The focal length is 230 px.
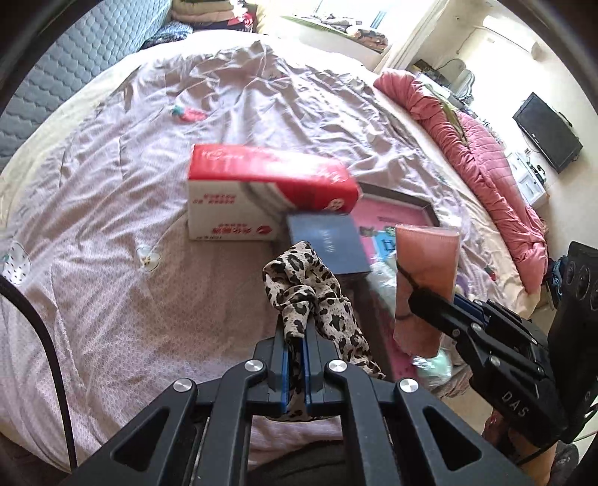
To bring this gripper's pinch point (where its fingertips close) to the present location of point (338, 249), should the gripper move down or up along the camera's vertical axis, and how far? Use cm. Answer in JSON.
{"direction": "up", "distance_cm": 4.6}

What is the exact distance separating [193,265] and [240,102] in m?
0.37

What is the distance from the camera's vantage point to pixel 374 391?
6.5 centimetres

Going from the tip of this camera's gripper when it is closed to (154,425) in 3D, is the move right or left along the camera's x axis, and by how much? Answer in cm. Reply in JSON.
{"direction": "left", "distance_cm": 4.4}

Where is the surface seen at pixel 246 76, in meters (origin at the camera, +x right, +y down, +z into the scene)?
(-0.126, -0.464, 0.428)

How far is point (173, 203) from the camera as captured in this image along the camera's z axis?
0.792ft

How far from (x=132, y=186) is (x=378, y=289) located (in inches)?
12.41

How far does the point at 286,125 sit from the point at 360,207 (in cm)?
23.0

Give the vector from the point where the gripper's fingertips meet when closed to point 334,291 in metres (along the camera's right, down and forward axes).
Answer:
(0.023, -0.017, 0.005)

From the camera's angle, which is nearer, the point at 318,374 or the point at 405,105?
the point at 318,374

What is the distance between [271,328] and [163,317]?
4.14 inches

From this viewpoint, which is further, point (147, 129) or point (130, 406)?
point (147, 129)

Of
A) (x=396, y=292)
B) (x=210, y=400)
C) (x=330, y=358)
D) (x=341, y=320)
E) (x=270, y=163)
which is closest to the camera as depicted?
(x=210, y=400)

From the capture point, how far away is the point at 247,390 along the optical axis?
2.69 inches

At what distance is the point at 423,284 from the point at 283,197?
144mm

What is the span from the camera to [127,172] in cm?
23.0

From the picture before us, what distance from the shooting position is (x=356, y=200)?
0.24 metres

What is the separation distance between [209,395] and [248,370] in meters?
0.02

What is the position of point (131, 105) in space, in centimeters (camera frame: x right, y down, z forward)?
(-32.1, -30.2, 28.0)

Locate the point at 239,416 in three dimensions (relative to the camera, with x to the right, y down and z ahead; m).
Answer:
(-0.016, 0.044, 0.053)

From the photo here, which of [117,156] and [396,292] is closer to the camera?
[396,292]

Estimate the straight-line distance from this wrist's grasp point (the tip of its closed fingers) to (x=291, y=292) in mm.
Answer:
24

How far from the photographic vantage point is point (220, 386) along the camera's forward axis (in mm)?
66

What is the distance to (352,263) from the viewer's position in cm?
21.0

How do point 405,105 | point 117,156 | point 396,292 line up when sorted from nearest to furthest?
point 396,292
point 117,156
point 405,105

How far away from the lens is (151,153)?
25.9 cm

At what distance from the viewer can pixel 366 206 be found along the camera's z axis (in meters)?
0.34
